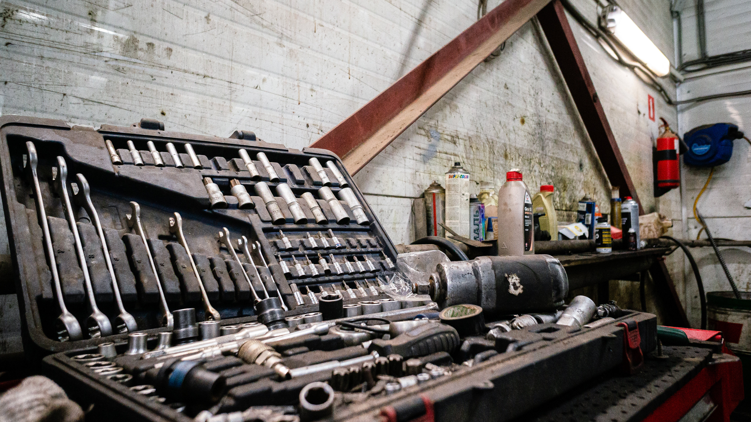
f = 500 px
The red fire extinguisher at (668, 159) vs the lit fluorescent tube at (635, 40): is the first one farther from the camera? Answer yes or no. Yes.
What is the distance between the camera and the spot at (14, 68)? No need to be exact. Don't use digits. One hundred twenty centimetres.
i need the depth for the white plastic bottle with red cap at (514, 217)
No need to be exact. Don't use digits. One hundred sixty-one centimetres.
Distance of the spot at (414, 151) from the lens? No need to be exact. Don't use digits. One hundred eighty-eight centimetres.
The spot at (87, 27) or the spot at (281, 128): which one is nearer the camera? The spot at (87, 27).
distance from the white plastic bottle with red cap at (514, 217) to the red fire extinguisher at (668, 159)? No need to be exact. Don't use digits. Two hundred fifty-two centimetres.
